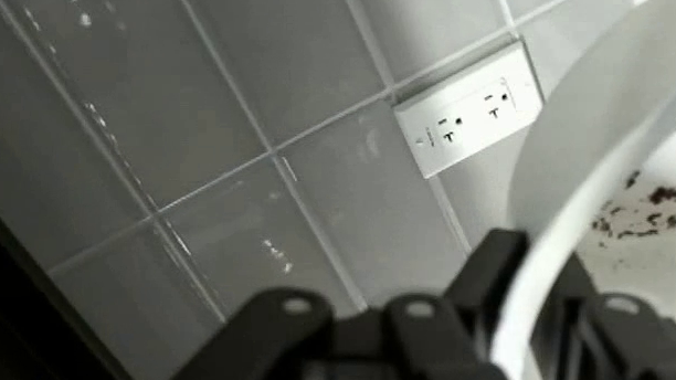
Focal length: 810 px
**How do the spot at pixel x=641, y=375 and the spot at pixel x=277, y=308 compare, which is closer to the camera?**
the spot at pixel x=641, y=375

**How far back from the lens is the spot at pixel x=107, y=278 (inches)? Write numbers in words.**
twenty-five inches

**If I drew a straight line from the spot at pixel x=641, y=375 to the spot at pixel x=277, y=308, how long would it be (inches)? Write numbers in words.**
two inches

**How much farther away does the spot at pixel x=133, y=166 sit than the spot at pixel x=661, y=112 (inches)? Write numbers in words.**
eighteen inches

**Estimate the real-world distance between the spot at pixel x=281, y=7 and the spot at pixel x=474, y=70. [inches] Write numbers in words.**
six inches

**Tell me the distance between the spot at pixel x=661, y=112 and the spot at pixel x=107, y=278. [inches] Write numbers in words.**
twenty-two inches

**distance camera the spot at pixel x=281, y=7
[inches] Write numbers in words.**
twenty-two inches

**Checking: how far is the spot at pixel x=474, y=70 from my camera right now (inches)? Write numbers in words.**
twenty-five inches

